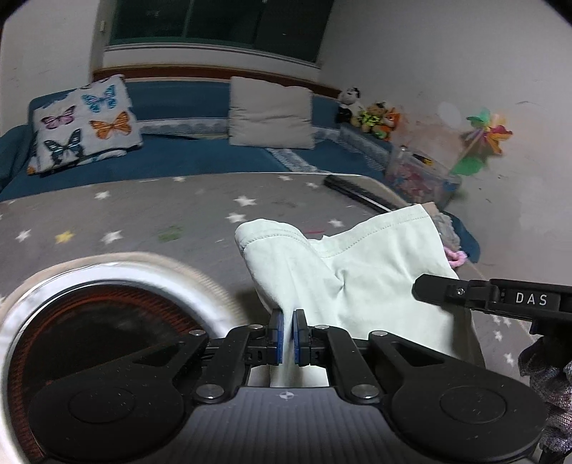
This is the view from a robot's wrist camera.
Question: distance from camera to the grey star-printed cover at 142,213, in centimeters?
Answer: 32.5

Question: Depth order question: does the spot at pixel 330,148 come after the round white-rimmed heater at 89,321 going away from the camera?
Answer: Yes.

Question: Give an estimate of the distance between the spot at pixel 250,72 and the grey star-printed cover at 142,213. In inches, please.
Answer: 80.1

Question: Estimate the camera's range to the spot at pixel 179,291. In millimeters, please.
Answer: 250

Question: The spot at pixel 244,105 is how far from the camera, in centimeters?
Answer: 145.3

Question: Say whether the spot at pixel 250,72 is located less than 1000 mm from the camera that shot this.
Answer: No.

